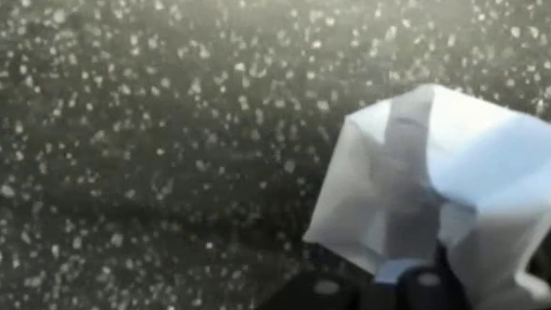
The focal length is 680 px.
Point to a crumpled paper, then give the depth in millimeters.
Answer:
(458, 175), 137 millimeters

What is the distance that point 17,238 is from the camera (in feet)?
0.631

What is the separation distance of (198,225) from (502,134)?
3.39 inches

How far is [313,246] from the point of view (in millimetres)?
182

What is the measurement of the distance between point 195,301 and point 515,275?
92mm

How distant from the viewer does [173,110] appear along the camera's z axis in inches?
7.20

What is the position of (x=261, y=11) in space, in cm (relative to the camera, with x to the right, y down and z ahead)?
(-0.3, -3.7, 17.7)

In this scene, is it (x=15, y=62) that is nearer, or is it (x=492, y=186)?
(x=492, y=186)

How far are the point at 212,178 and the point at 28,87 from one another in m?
0.053

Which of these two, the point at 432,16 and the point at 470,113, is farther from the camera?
the point at 432,16

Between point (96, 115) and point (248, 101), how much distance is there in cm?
4.0

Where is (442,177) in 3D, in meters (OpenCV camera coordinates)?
(0.035, 0.005, 0.139)

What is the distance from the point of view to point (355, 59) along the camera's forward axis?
17.5cm

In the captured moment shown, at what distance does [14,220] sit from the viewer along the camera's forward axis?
19.2cm

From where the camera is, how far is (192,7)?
0.179 meters

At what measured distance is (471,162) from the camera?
0.137 m

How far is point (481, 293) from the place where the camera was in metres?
0.132
